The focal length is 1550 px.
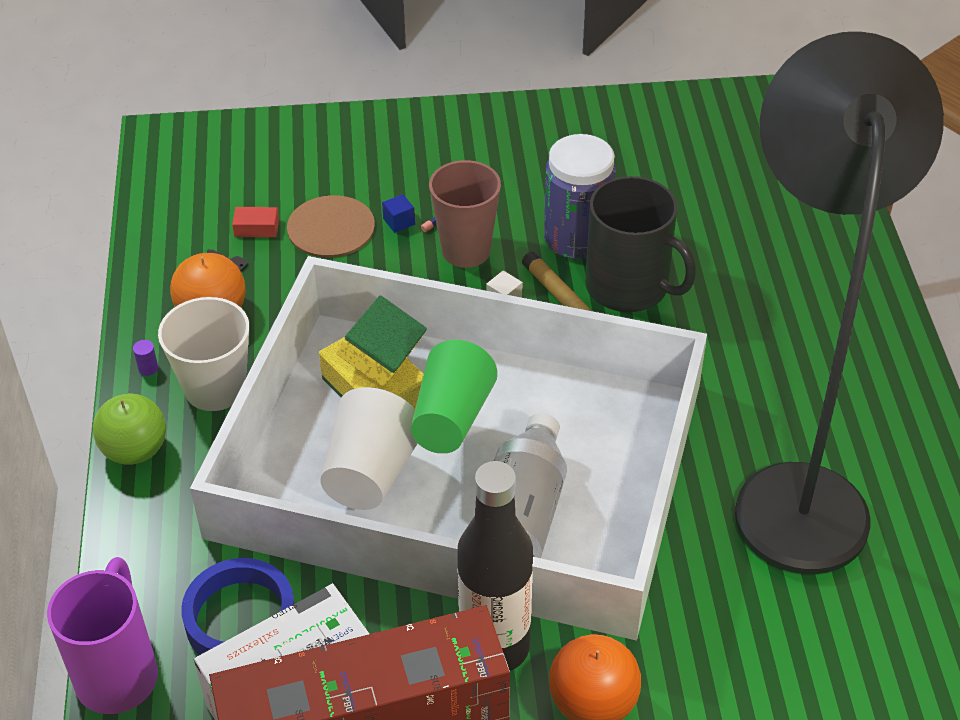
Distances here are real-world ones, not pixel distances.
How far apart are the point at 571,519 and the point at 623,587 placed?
0.145 metres

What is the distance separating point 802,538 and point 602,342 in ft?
0.893

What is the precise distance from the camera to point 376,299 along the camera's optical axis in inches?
59.50

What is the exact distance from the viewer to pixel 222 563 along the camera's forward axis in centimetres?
135.7

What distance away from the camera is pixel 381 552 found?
1339 mm

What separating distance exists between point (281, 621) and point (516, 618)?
190 mm

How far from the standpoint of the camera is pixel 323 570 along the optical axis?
1380 mm

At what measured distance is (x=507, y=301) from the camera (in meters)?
1.498

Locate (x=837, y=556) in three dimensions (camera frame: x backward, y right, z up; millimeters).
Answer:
(-1365, 314, -173)

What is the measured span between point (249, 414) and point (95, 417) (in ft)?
0.470

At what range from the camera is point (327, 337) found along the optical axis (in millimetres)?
1567

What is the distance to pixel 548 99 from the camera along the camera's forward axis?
182.6cm

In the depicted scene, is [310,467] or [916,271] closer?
[310,467]

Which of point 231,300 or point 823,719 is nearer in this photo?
point 823,719

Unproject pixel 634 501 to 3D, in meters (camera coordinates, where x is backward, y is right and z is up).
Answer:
(-1.426, 0.142, -0.130)

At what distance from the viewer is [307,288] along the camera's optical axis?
1.530m

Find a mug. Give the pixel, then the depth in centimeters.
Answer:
(112, 659), 123.0 centimeters

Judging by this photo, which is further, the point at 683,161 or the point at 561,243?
the point at 683,161

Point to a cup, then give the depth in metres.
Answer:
[465,223], 1.579 metres
